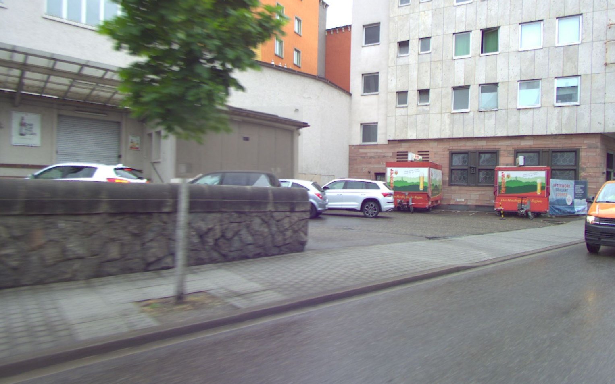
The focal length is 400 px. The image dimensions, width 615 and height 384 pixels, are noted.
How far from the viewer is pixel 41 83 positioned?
15.0 meters

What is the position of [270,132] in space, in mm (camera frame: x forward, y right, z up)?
(19334, -1793, 2758)

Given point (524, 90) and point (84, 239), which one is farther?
point (524, 90)

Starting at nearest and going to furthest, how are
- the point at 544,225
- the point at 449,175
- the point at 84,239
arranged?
the point at 84,239 → the point at 544,225 → the point at 449,175

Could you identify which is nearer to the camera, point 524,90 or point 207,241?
point 207,241

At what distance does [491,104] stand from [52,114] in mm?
23173

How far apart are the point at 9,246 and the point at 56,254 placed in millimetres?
545

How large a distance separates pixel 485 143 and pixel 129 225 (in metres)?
23.2

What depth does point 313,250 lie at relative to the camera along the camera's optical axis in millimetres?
8450

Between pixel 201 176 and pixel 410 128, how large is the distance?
17.0 meters

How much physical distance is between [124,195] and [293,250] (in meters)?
3.48

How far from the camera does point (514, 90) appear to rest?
23.5 m

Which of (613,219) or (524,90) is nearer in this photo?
(613,219)

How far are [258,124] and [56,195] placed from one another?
13.4m

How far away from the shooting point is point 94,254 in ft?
19.3

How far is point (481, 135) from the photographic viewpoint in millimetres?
25270

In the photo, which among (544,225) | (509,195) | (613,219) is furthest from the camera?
(509,195)

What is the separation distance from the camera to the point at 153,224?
21.1 feet

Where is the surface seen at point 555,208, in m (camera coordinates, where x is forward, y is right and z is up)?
(20.58, 12.81, -0.82)

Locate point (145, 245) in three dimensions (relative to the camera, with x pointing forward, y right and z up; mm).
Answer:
(6361, -2552, -810)

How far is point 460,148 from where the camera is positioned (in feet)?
83.2

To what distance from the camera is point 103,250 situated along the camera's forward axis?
5961 millimetres

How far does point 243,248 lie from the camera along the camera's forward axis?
7.52 m
